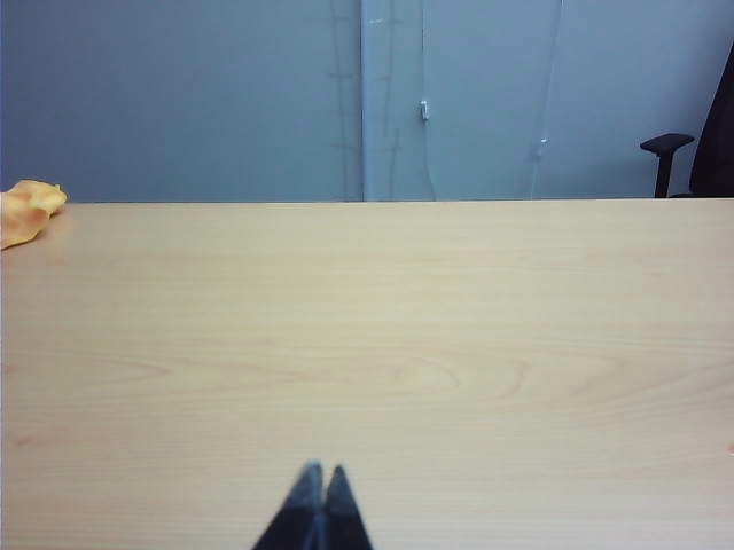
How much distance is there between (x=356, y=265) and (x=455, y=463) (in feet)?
0.907

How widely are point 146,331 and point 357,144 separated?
4.858 ft

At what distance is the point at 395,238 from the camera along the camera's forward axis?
23.91 inches

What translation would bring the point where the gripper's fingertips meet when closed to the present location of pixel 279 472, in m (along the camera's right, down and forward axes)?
(-0.047, 0.076, 0.208)

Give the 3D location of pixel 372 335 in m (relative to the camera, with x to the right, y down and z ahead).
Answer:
(-0.004, 0.048, 0.428)

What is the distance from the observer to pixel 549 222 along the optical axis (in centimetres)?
64.0

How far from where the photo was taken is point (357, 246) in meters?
0.589

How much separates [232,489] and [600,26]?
1.809 metres

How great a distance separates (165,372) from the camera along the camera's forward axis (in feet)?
1.277

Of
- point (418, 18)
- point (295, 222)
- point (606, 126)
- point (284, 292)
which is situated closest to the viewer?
point (284, 292)

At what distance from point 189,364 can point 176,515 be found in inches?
5.35

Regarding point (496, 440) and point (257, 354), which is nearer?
point (496, 440)

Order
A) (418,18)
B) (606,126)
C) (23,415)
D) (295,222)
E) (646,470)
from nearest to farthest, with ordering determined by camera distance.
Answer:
(646,470)
(23,415)
(295,222)
(418,18)
(606,126)

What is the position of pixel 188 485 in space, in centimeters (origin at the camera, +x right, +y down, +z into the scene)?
(-10.7, 11.8, 29.7)

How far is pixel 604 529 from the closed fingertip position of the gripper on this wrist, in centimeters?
23.3

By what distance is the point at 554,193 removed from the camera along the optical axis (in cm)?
188.7

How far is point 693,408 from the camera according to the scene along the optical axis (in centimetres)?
34.5

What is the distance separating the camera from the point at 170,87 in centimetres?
172.3

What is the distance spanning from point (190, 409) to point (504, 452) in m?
0.206

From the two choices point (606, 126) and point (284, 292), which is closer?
point (284, 292)

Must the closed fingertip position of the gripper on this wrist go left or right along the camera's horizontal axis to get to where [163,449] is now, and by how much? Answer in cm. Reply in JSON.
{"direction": "left", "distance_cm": 12.2}

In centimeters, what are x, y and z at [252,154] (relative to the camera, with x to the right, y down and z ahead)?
(-43.6, -43.1, 183.2)

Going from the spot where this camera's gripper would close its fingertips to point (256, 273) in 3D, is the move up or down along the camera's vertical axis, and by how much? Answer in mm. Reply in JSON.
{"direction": "up", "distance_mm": 41}

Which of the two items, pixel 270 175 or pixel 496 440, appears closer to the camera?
pixel 496 440

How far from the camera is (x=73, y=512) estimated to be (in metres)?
0.281

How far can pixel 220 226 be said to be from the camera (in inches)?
25.63

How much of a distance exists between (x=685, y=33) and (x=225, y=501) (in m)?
1.949
